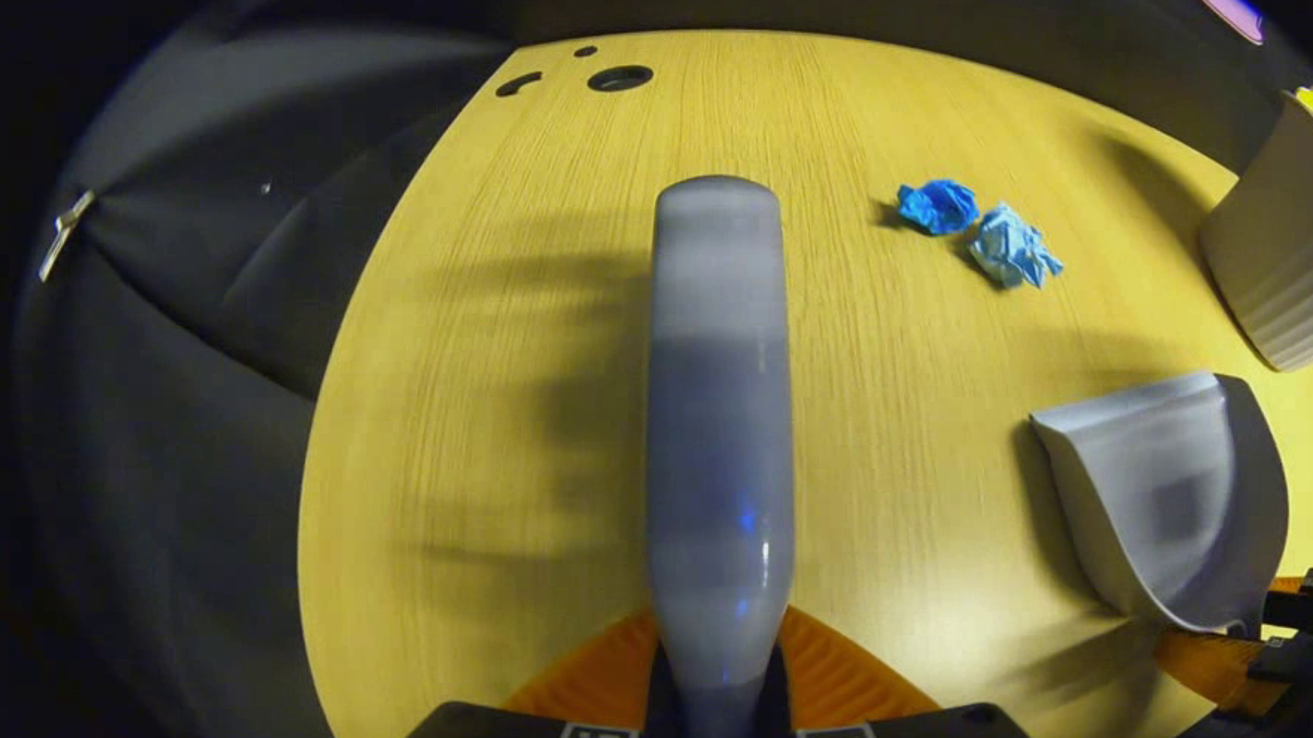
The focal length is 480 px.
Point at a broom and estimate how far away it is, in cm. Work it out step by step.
Location: (719, 415)
Edge pixels: (646, 549), (794, 549)
Size in pixels = 794 − 646 = 148 px
True size ≈ 3.4 cm
Depth = focal length × true size / size in pixels = 480 × 3.4 / 148 = 11.0 cm
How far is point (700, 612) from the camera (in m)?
0.095
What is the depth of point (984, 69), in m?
0.345
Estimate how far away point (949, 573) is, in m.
0.177
